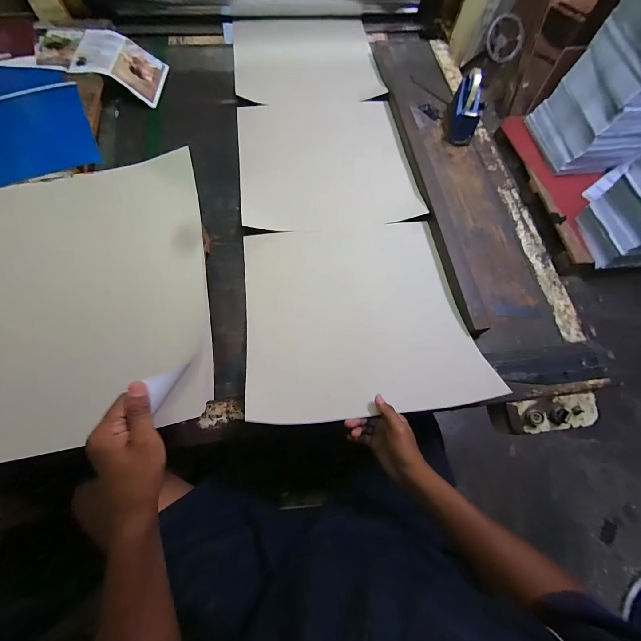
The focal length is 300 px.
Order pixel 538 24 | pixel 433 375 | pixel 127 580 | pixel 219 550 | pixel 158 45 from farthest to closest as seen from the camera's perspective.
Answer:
pixel 538 24, pixel 158 45, pixel 433 375, pixel 219 550, pixel 127 580

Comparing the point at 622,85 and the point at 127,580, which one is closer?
the point at 127,580

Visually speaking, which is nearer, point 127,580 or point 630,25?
point 127,580

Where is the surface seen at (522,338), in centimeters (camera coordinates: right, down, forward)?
(42.5, 3.7, 63.0)

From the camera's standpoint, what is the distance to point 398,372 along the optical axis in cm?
74.3

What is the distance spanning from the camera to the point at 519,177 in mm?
1971

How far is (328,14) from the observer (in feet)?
3.600

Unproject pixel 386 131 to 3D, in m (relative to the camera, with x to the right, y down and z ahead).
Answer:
(0.185, -0.531, 0.842)

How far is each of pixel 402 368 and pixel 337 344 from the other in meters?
0.182

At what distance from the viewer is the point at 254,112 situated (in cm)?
86.8

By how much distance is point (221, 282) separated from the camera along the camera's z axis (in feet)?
2.128

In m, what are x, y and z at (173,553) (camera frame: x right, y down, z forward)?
(-0.224, 0.355, 0.456)

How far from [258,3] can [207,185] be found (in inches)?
33.61

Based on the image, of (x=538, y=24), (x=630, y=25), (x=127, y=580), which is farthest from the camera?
(x=538, y=24)

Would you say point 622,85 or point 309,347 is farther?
point 622,85

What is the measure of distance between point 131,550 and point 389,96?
1.141 metres

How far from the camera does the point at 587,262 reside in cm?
159.9

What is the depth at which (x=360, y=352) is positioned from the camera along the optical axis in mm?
795

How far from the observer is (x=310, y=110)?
35.47 inches

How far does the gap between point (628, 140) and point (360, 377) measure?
1944 mm

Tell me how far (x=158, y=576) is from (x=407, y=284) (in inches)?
26.18

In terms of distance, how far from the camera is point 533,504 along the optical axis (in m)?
1.268

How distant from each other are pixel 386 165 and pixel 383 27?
0.690 meters
